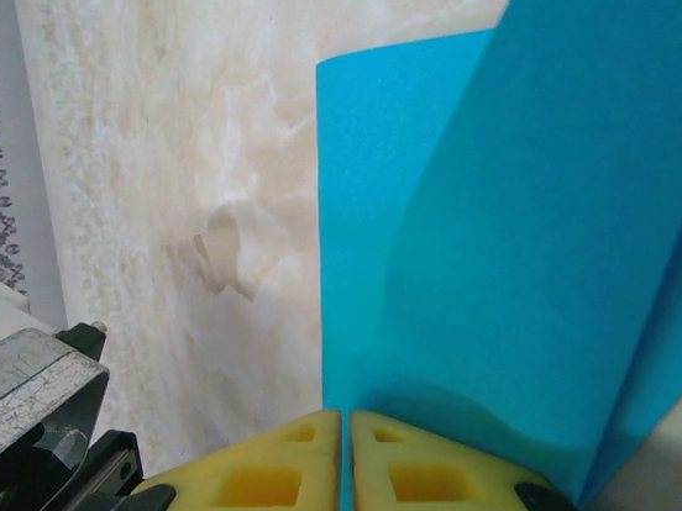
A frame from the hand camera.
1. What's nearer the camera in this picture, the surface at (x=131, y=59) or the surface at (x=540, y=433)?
surface at (x=540, y=433)
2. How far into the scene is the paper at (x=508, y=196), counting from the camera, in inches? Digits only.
2.5
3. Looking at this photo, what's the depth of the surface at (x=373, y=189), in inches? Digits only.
3.3
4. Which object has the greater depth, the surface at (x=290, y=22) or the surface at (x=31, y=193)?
surface at (x=31, y=193)
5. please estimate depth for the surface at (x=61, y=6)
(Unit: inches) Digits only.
12.4
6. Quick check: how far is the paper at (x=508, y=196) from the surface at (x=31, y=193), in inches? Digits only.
27.0
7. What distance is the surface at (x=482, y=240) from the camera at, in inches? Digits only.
2.7
